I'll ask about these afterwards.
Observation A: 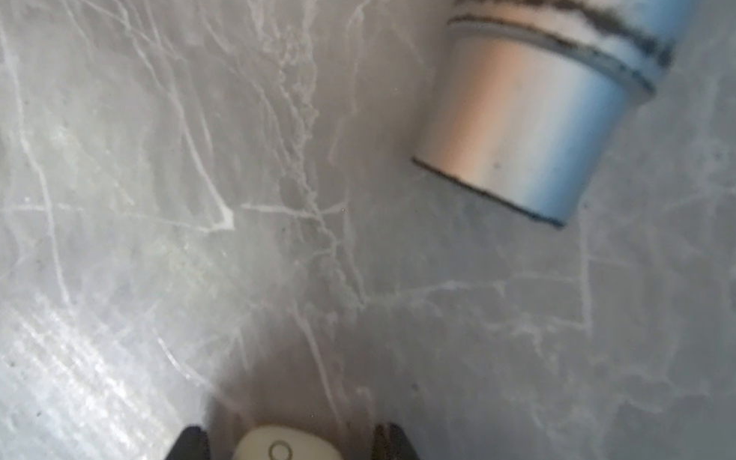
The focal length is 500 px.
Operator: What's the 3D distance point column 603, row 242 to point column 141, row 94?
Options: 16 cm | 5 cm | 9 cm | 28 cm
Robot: 9 cm
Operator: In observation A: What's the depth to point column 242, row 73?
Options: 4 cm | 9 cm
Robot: 9 cm
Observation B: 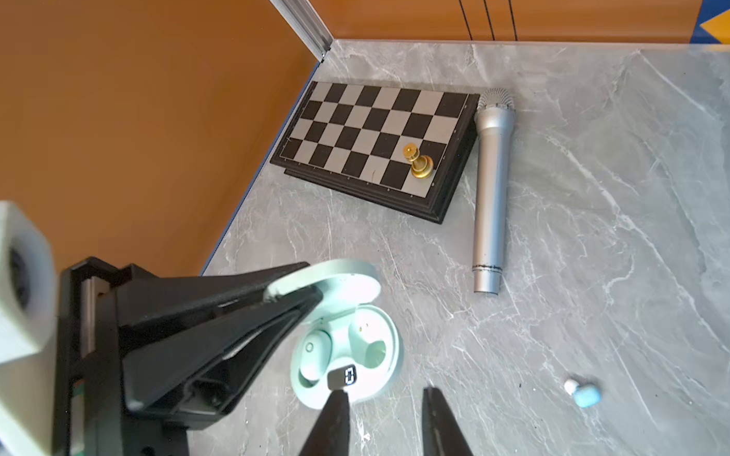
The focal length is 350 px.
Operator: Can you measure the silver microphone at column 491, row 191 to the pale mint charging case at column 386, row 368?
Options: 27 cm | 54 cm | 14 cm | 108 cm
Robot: 27 cm
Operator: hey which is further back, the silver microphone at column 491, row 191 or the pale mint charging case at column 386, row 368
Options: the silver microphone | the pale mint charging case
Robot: the silver microphone
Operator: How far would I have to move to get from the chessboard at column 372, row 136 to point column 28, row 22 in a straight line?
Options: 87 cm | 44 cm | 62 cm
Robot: 44 cm
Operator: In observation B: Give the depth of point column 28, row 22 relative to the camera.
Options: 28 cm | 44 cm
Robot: 44 cm
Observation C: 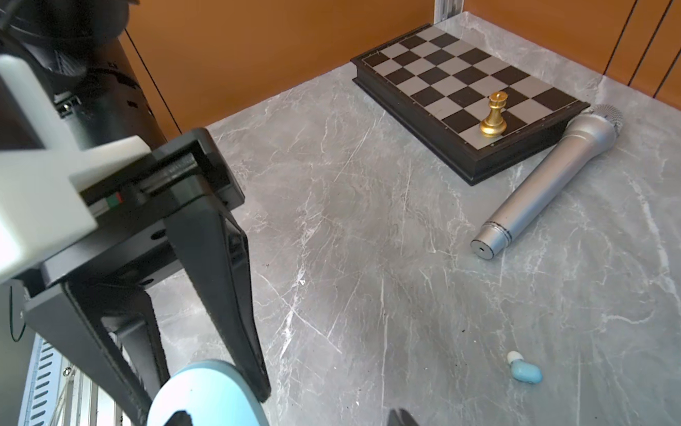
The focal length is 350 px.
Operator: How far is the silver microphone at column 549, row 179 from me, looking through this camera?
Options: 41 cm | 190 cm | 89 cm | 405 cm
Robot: 41 cm
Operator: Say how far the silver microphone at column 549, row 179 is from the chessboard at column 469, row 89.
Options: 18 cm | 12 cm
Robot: 18 cm
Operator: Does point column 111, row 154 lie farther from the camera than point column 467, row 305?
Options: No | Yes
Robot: No
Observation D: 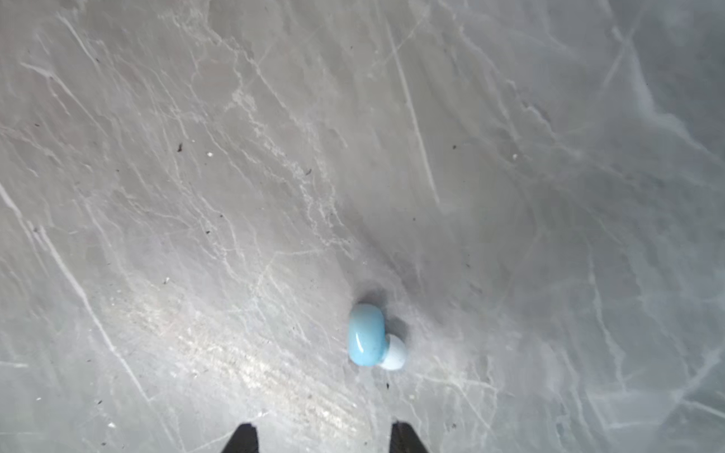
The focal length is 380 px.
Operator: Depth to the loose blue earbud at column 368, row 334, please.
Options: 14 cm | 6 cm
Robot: 14 cm
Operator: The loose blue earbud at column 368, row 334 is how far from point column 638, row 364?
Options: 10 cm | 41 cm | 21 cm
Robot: 10 cm
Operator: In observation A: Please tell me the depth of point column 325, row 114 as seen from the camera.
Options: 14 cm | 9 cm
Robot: 9 cm
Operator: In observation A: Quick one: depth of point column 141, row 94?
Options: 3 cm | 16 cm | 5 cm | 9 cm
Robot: 9 cm
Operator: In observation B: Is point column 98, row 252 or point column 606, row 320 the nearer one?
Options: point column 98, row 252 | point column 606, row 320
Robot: point column 606, row 320
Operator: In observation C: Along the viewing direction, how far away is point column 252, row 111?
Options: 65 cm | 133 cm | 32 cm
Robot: 65 cm
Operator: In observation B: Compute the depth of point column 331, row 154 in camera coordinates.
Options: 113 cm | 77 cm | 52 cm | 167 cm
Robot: 52 cm
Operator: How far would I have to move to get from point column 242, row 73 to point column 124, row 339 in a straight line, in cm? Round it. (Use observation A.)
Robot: 5 cm
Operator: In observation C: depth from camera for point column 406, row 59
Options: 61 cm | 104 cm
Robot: 61 cm
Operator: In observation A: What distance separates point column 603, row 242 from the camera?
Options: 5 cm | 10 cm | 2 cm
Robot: 10 cm
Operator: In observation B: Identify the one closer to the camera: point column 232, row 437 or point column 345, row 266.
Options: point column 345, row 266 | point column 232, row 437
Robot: point column 345, row 266
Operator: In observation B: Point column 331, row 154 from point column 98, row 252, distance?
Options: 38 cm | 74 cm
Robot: 38 cm
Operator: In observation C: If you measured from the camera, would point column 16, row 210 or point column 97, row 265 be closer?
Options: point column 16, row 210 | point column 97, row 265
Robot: point column 16, row 210
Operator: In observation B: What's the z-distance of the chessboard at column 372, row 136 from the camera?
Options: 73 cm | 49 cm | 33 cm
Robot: 49 cm
